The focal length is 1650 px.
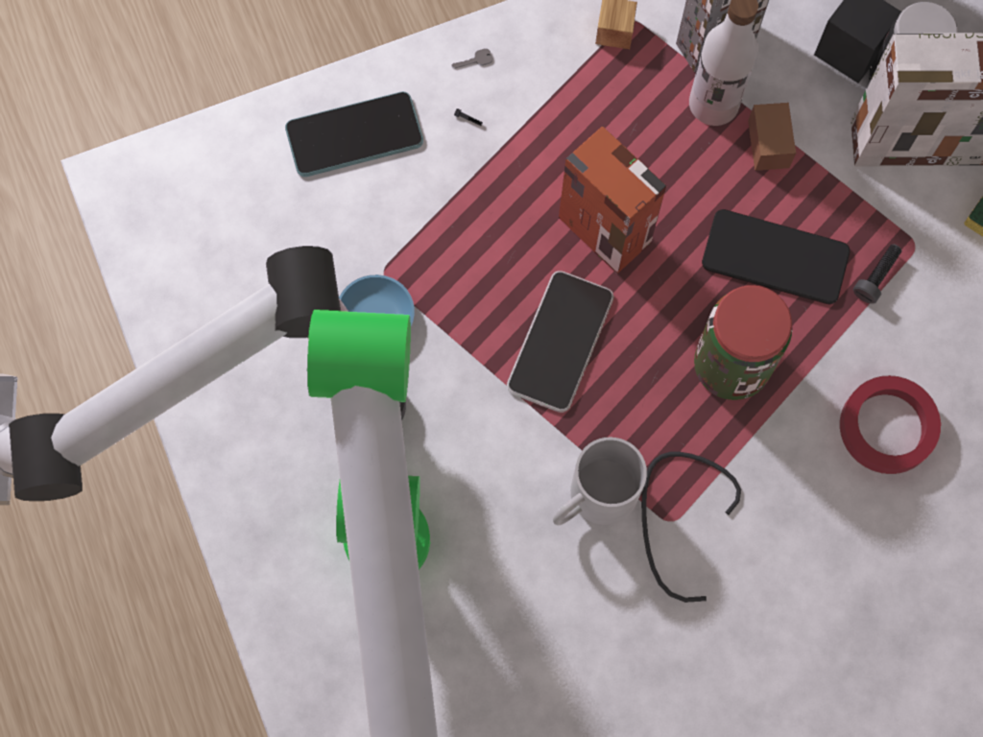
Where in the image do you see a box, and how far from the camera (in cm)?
[855,35], 190.0 cm

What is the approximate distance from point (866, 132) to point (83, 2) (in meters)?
1.684

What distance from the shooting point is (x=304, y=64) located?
2989 mm

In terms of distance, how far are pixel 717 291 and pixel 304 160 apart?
19.80 inches

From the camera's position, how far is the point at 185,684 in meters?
2.666

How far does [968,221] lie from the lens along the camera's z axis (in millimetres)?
1910

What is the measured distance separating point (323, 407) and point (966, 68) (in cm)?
78.6

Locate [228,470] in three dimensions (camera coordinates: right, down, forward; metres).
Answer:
(-0.291, 0.113, 1.833)

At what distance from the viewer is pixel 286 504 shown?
71.75 inches

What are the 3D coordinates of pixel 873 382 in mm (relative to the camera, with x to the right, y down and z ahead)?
(425, 16, 1843)

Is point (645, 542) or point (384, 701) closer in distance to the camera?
point (384, 701)

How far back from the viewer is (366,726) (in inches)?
69.02

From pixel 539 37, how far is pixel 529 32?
15 mm

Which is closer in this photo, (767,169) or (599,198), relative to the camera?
(599,198)

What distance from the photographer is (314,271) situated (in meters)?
1.453

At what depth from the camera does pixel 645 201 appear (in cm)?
174.9

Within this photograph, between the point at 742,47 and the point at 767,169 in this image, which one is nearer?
the point at 742,47

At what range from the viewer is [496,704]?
176.1cm

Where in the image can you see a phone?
[560, 342]
